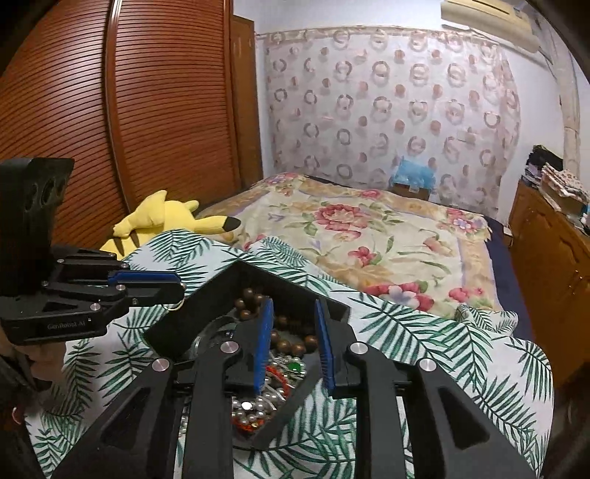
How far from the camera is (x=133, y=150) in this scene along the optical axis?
2.327ft

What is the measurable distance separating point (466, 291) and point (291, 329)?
2.214 ft

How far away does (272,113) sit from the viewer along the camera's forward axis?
77.14 inches

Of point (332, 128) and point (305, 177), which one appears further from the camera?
point (332, 128)

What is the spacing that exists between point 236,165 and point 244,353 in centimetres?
137.3

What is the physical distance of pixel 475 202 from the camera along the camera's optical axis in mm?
1404

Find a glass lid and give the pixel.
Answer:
[214, 335]

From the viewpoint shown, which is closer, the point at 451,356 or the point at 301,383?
the point at 301,383

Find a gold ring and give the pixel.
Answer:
(176,307)

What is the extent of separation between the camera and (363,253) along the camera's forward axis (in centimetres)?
78.4

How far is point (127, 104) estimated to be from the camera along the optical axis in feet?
1.95

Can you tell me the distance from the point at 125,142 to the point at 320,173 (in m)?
1.72

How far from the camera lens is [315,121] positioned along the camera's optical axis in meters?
1.82

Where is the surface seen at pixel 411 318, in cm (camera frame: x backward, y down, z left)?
(-21.5, 7.6, -12.8)

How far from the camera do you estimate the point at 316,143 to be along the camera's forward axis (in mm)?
1926

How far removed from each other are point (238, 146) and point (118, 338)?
1.29 metres

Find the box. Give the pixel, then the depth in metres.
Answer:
(207, 313), 0.210 metres

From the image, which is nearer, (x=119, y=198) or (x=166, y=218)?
(x=166, y=218)

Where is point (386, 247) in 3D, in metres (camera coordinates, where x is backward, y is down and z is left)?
(-0.811, -0.003, -0.351)

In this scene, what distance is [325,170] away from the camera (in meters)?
2.03
